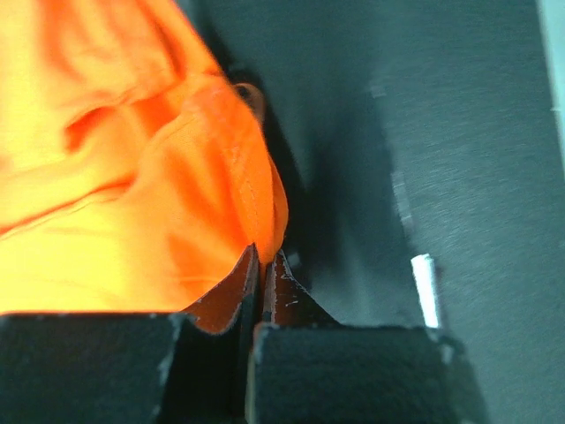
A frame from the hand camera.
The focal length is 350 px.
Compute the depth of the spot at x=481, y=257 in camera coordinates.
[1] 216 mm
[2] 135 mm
2
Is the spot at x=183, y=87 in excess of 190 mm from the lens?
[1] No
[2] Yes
1
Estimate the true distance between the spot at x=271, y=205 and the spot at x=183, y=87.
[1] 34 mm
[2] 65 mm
2
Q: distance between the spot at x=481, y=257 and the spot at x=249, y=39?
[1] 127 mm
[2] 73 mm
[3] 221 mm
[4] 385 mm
1
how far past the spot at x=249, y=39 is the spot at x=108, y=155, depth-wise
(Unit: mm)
22 mm
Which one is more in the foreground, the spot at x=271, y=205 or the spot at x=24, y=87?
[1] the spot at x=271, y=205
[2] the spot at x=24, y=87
1
